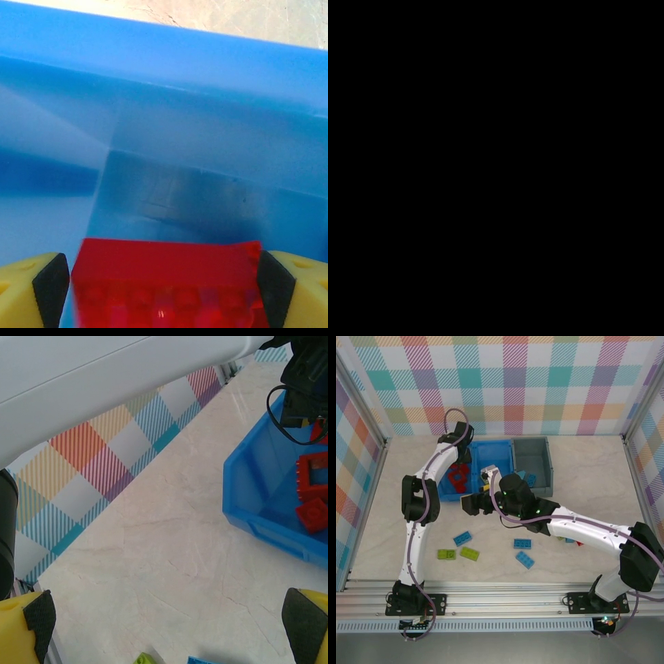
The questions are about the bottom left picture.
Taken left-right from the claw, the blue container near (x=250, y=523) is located 0.103 metres right.
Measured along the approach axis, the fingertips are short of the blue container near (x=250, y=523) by 0.216 metres.
